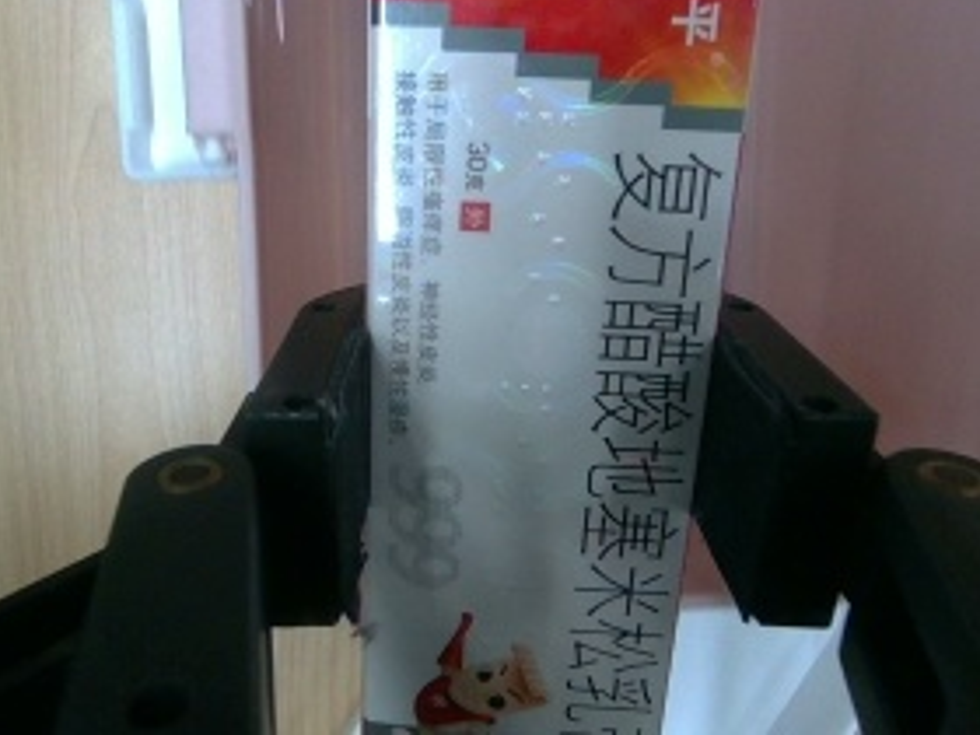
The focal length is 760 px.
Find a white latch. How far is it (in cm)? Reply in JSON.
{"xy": [162, 61], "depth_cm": 14.8}
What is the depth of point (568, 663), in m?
0.087
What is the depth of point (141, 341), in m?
0.265
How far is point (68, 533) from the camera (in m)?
0.274
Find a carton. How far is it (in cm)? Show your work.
Position in the image: (554, 295)
Edges: (370, 311), (720, 317)
Size in pixels = √((720 - 370)² + (317 - 311)²) = 350 px
True size ≈ 3.5 cm
Distance from the camera = focal length × true size / size in pixels = 760 × 3.5 / 350 = 7.6 cm
